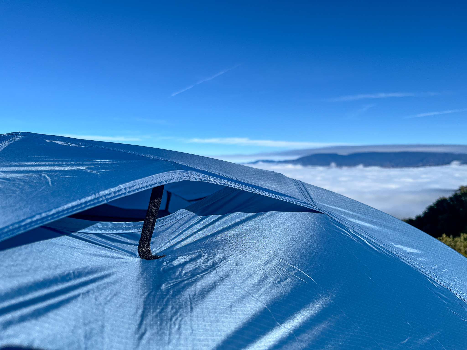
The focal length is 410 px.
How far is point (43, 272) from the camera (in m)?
0.308
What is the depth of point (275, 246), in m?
0.386
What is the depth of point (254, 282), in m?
0.335
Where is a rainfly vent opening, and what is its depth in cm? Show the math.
Position in the image: (142, 201)
Edges: (69, 216), (223, 187)
Apparent span = √((223 - 69)² + (216 - 187)²) = 157 px
True span ≈ 27.0 cm
Distance from the camera = focal length × true span / apparent span = 410 × 27.0 / 157 = 70.5 cm
